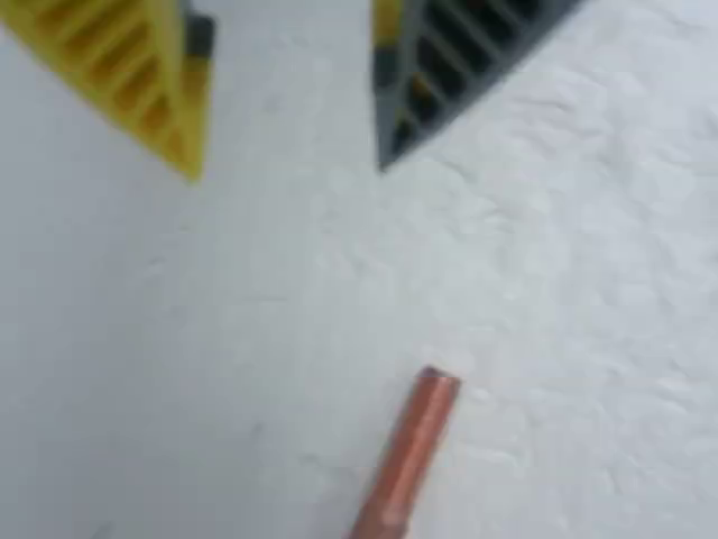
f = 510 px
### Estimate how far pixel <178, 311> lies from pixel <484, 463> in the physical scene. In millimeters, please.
154 millimeters

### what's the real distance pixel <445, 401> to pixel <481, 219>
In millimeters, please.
86 millimeters

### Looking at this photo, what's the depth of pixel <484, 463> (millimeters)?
225 millimeters

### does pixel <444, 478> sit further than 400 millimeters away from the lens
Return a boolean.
False

